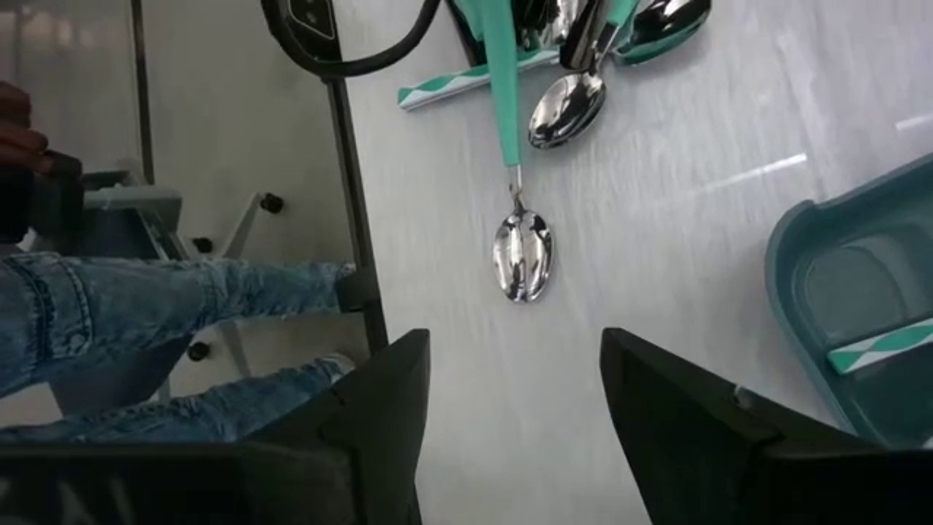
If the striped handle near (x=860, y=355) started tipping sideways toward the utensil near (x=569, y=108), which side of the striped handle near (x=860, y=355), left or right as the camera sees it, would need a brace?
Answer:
left
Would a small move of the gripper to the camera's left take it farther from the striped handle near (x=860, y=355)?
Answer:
yes
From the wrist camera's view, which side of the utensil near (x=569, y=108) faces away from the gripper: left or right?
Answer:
right
